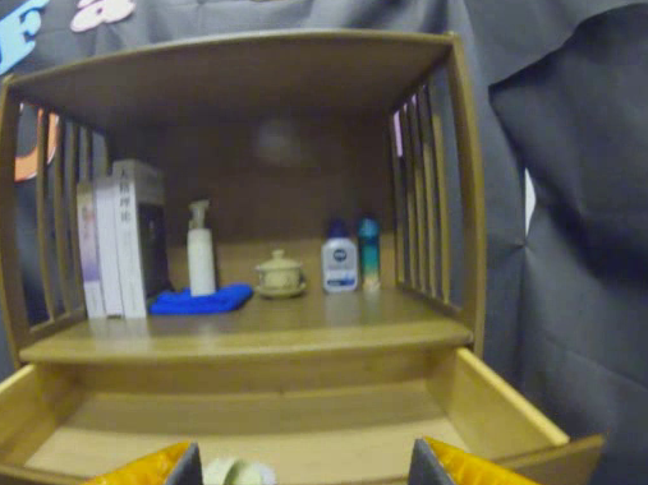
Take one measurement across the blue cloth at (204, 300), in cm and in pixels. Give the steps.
True size ≈ 16.6 cm
Opposite edges: (149, 308), (251, 295)
Apparent size = √((251 - 149)² + (308 - 295)²) = 103 px
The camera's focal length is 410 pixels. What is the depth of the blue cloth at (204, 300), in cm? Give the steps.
Distance from the camera = focal length × true size / apparent size = 410 × 16.6 / 103 = 66.1 cm
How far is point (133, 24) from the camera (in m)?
0.915
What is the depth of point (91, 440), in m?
0.406
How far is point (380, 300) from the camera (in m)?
0.650
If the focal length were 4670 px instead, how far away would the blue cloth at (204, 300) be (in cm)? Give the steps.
Distance from the camera = focal length × true size / apparent size = 4670 × 16.6 / 103 = 752.6 cm
